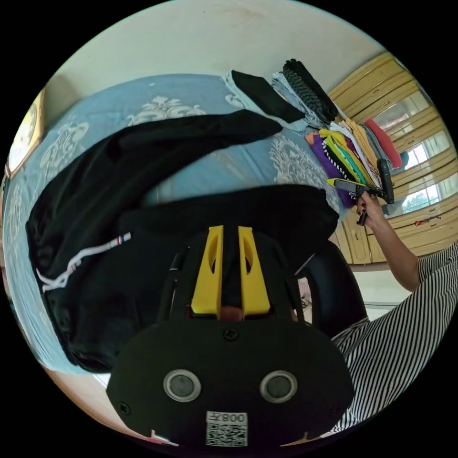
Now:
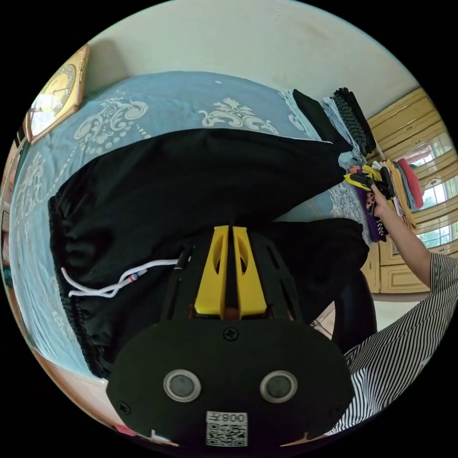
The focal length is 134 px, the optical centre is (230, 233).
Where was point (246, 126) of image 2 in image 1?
[170, 116]
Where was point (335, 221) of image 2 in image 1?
[282, 188]
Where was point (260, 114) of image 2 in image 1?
[188, 102]
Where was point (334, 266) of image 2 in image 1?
[282, 236]
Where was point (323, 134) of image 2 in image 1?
[266, 106]
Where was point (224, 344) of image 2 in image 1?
on the gripper
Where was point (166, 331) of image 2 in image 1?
on the gripper
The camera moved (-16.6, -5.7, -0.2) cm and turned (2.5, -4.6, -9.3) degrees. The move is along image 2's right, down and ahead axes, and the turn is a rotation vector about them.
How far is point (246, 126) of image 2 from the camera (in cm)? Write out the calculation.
Match in image 1: (170, 116)
Lens distortion: too large to triangulate
Depth by eye ~ 35.7 cm
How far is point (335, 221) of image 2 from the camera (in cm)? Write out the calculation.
Match in image 1: (282, 188)
Lens distortion: too large to triangulate
Depth by eye ~ 39.0 cm
